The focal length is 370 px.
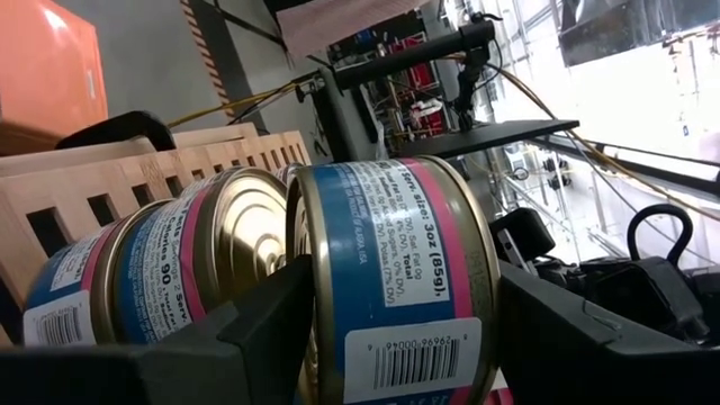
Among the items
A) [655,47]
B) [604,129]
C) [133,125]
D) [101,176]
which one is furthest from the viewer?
[604,129]

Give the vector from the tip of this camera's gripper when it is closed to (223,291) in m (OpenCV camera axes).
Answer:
(-0.054, 0.008, 0.004)

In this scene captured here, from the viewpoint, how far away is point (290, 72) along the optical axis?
11.975ft

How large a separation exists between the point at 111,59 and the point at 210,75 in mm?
736

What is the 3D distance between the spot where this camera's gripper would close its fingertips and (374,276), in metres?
0.030

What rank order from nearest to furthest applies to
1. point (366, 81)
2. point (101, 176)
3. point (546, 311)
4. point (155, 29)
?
point (546, 311) → point (101, 176) → point (366, 81) → point (155, 29)

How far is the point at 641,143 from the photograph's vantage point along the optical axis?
2731mm

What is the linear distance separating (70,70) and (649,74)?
3295 mm

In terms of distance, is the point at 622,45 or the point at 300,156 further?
the point at 622,45

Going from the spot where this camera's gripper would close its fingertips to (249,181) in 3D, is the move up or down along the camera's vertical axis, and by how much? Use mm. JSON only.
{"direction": "up", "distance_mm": 29}

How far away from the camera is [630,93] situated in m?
2.775

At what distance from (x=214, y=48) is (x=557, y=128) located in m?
2.252

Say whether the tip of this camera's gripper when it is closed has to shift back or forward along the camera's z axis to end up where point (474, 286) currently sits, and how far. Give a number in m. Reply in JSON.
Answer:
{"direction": "back", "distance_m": 0.024}

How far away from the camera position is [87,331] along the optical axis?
4.74 inches

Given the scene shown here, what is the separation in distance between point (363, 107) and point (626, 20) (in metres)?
2.694

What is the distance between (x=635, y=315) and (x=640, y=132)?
10.493 feet

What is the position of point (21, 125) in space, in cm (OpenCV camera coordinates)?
(-81.8, -19.4, 86.5)

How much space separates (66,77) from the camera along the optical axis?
1011 millimetres

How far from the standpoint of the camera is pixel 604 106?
3.085 m

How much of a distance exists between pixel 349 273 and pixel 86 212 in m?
0.150

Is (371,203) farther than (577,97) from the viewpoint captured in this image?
No

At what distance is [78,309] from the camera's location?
0.123 metres

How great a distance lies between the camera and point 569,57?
342.5cm

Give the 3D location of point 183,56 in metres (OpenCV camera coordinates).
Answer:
(-0.999, -0.832, 2.014)

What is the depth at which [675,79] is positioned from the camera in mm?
2360

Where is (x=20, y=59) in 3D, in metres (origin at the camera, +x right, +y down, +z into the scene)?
(-0.856, -0.368, 0.903)

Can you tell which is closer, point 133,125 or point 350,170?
point 350,170
